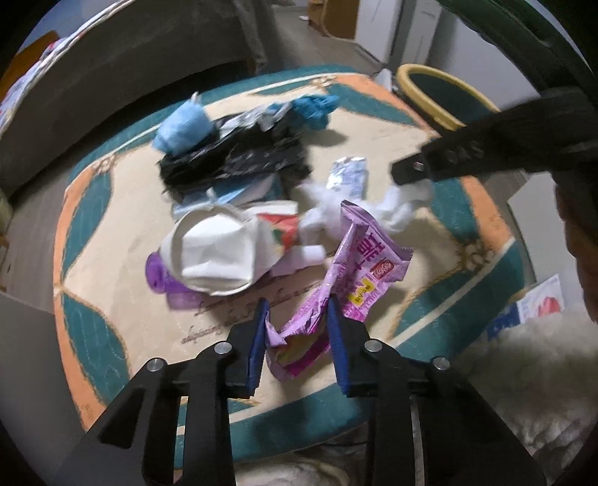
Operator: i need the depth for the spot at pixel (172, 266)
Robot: The camera sees the spot at pixel (172, 266) at a depth of 4.2 in.
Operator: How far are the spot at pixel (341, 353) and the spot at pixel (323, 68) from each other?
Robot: From the spot at pixel (341, 353) to the spot at pixel (323, 68) it is 15.0 in.
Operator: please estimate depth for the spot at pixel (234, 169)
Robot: In this image, the depth of the spot at pixel (234, 169) is roughly 6.1 in.
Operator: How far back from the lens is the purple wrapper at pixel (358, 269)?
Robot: From the viewpoint of this photo, the purple wrapper at pixel (358, 269) is 5.3 in away.
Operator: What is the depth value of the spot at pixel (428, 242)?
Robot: The spot at pixel (428, 242) is at a depth of 6.7 in.
